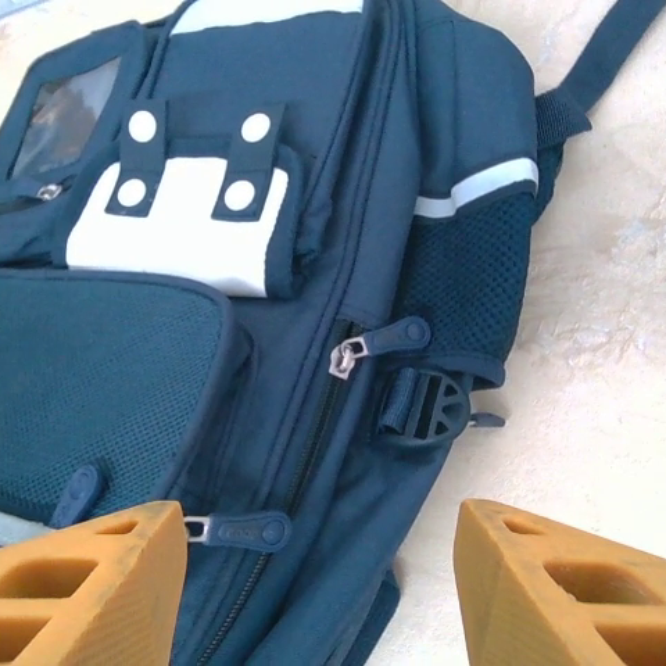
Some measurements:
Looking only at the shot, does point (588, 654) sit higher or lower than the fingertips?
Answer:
lower
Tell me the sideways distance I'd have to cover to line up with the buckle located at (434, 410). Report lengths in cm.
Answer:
4 cm right
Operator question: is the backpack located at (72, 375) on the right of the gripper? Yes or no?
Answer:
no
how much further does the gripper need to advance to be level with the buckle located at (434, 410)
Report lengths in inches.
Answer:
4 in
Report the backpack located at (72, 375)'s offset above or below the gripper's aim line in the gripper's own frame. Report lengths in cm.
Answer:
4 cm down
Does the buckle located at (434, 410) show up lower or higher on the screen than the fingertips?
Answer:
higher
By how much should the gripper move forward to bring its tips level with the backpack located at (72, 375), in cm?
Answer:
12 cm
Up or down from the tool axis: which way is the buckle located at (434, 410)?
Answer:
down
